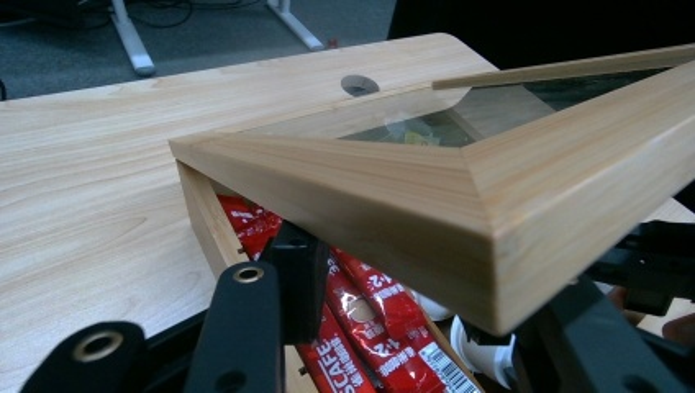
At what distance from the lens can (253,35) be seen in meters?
1.713

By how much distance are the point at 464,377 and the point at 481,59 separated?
51.0 cm

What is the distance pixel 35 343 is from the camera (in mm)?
207

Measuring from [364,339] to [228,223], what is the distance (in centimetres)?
9.6

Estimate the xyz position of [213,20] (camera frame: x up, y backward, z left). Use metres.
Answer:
(0.861, -1.723, 0.652)

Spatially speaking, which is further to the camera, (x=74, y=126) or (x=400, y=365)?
(x=74, y=126)

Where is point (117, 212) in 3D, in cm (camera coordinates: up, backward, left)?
(-1.2, -26.9, 17.6)

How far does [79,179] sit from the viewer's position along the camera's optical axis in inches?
11.05

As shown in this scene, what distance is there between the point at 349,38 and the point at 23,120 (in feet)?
5.959

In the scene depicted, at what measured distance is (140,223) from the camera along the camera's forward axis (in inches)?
10.54

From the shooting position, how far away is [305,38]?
1.770 metres

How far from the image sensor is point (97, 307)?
0.741 ft

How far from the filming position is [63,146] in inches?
11.66

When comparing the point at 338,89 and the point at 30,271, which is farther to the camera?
the point at 338,89

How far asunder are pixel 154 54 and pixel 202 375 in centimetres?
172.0

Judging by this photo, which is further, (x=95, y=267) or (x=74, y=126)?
(x=74, y=126)

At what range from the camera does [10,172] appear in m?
0.272

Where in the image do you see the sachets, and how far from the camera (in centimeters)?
[369,320], 17.7 centimeters
